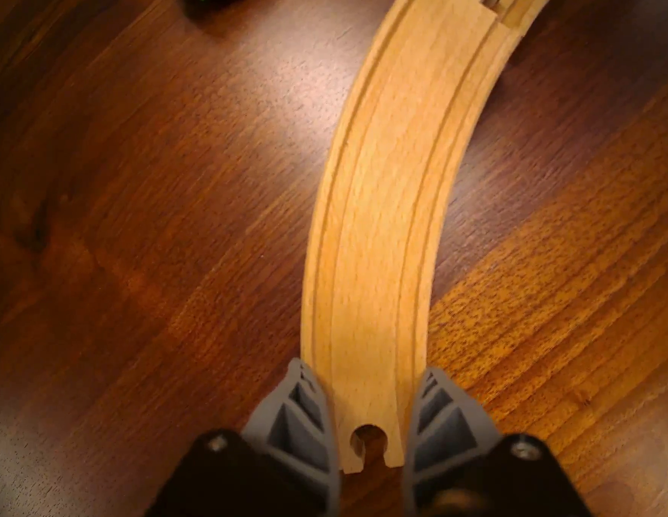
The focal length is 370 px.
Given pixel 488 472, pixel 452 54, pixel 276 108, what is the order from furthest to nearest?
1. pixel 276 108
2. pixel 452 54
3. pixel 488 472

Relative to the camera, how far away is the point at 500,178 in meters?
0.125

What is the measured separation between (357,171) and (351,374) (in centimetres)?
6.3

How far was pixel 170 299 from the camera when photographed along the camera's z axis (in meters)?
0.137

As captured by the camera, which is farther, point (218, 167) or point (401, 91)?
point (218, 167)

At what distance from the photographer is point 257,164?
0.134 m

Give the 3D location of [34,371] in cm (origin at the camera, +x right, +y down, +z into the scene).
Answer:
(-12.9, 4.7, 14.4)

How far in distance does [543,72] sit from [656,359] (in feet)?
0.384

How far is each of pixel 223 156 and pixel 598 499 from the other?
19.5 cm

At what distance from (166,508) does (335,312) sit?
6.7 cm

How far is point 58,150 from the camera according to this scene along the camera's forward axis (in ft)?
0.474

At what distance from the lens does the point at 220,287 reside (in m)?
0.135

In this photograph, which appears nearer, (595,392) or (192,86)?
(595,392)

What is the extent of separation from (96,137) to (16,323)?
0.087 metres

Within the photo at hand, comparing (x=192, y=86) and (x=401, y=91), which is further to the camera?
(x=192, y=86)

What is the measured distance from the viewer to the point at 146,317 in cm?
13.8

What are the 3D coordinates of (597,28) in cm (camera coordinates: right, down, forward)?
(10.2, -9.3, 12.2)

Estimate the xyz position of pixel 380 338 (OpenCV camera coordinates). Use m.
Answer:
(0.014, 0.025, 0.112)

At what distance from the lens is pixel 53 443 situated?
142 mm

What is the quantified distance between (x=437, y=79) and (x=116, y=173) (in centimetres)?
12.2

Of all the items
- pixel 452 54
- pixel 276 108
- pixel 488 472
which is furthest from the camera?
pixel 276 108

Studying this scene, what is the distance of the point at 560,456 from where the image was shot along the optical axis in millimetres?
119

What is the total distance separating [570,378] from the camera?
119 mm
